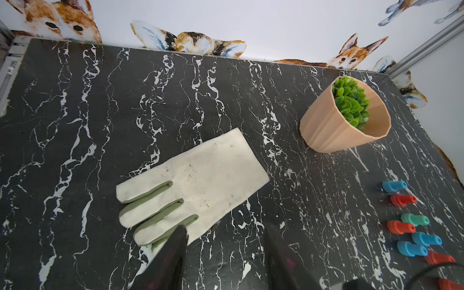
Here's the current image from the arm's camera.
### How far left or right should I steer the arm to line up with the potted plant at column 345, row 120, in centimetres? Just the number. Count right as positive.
21.1

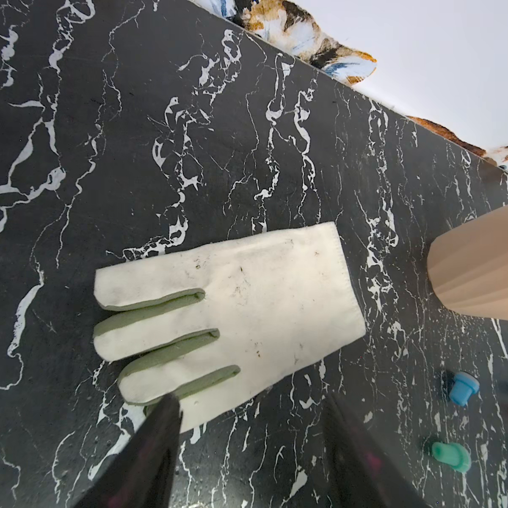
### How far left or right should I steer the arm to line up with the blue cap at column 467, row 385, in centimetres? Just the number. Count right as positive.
26.7

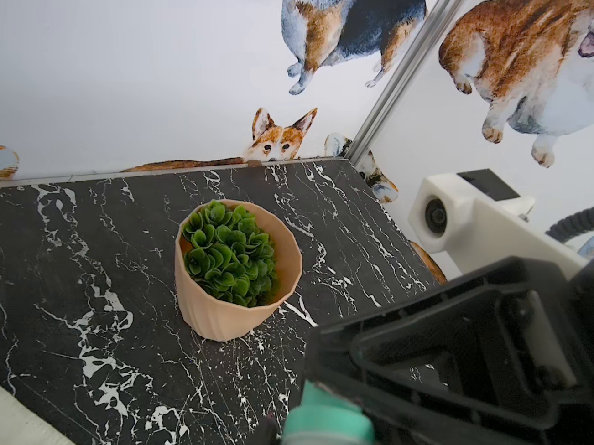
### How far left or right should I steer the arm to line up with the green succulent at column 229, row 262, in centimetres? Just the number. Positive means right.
-10.8

